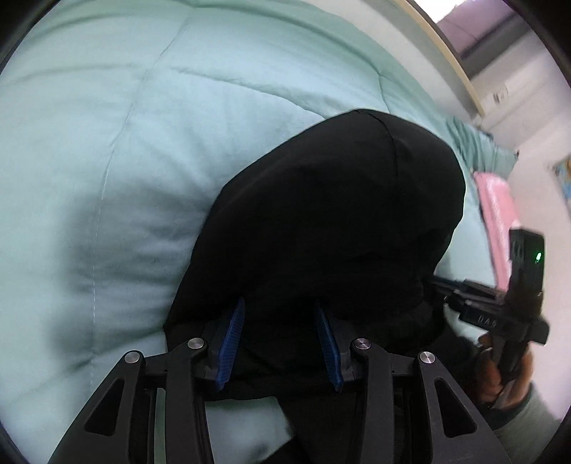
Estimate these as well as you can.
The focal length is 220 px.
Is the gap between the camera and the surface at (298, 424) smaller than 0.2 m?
yes

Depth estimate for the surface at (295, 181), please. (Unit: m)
0.083 m

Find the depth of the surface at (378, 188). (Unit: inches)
3.3 in

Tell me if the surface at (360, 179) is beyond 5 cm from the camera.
yes

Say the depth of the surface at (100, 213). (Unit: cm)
8.2 cm

